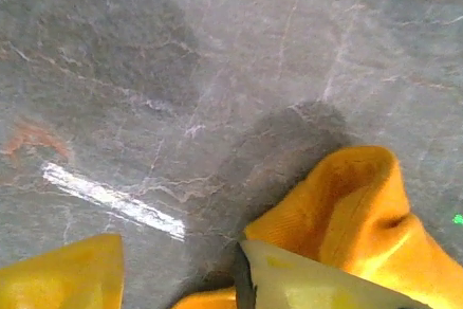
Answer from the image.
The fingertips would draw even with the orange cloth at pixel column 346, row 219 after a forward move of 33 millimeters.
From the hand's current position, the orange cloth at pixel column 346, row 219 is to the right.
